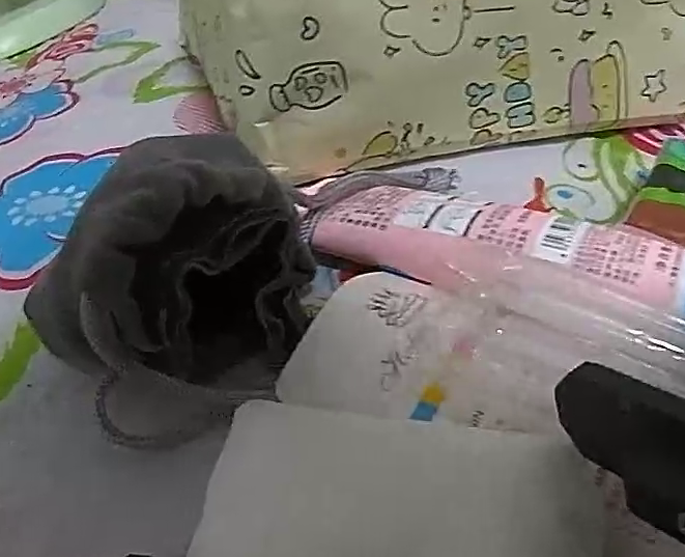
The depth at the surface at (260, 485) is 110 millimeters.
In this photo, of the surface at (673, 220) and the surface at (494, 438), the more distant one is the surface at (673, 220).
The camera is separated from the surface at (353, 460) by 111 millimeters.
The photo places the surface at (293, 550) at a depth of 99 millimeters.
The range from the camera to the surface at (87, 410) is 151 millimeters.
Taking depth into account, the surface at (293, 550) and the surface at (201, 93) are 246 millimeters apart.
